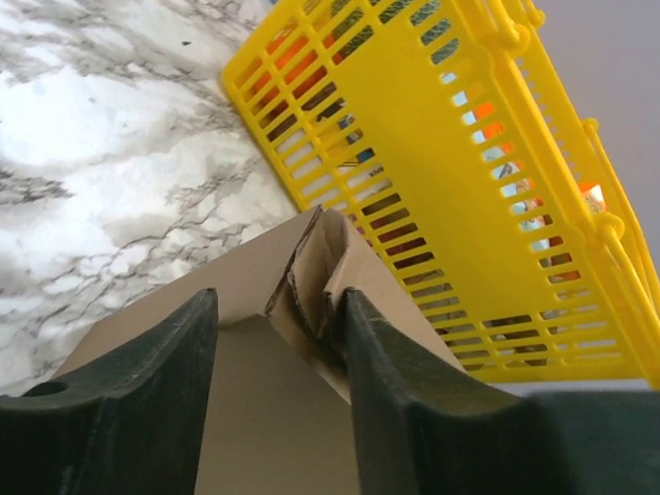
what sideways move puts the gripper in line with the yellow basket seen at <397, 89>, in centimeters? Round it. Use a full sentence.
The TCP must translate sideways to align with the yellow basket seen at <397, 89>, by 8 centimeters to the right.
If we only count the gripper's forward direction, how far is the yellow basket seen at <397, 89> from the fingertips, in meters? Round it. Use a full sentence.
The gripper's remaining advance to be level with the yellow basket seen at <397, 89> is 0.24 meters.
